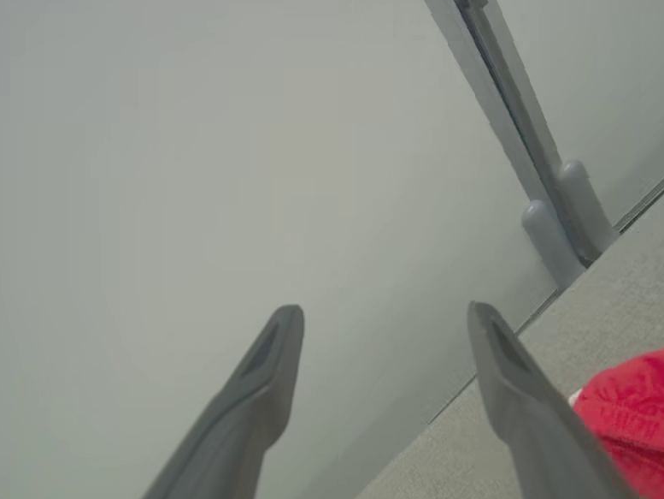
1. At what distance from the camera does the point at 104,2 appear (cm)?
31.3 centimetres.
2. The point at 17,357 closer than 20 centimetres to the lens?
Nope.
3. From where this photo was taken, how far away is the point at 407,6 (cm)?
37.8 centimetres.
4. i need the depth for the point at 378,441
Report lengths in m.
0.533 metres.
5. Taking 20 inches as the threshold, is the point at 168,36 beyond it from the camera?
Nope.
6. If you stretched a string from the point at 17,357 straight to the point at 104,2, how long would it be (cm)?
28.2 centimetres.
